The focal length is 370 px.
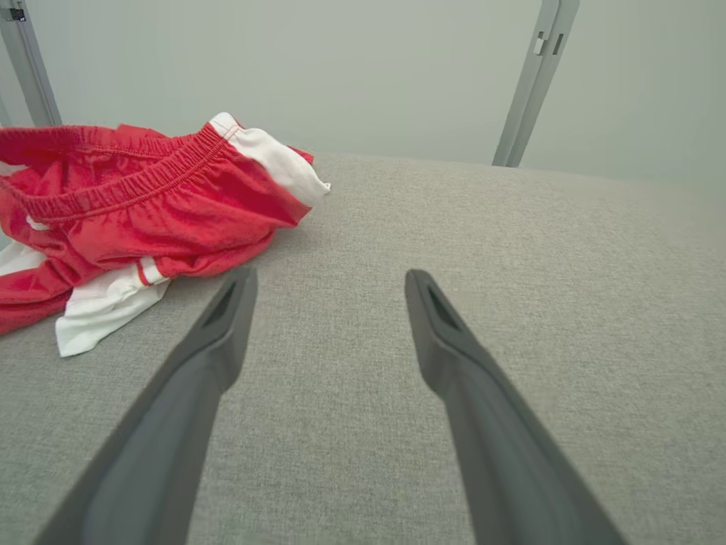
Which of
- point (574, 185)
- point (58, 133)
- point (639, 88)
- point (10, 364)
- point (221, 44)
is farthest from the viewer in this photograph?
point (639, 88)

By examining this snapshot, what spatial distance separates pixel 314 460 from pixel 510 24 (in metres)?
0.75

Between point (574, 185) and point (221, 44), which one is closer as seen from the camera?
point (574, 185)

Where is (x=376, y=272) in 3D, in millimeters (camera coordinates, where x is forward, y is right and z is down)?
(278, 9, 0)

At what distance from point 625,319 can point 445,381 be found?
0.812 feet

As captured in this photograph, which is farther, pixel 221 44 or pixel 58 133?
pixel 221 44

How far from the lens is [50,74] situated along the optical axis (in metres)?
0.63

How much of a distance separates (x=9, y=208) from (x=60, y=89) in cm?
63.5

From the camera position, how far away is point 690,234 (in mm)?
385

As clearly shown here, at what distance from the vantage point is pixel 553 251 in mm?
324

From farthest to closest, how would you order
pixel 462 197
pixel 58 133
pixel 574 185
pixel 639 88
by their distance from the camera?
pixel 639 88
pixel 574 185
pixel 462 197
pixel 58 133

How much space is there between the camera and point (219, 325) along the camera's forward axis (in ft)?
0.26

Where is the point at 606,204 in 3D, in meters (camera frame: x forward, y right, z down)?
(0.416, 0.256, -0.072)

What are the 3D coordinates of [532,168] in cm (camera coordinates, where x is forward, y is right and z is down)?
(82.6, 35.8, -22.2)

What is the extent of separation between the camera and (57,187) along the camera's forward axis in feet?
0.69

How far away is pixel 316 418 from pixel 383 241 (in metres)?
0.16

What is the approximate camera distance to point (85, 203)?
0.648 feet

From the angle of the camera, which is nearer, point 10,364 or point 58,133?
point 10,364

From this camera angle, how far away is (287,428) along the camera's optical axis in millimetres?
189

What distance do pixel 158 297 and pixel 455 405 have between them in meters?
0.21

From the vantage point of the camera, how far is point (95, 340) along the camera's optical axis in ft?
0.66

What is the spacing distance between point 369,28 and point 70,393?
694mm

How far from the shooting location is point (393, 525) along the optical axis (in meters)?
0.17
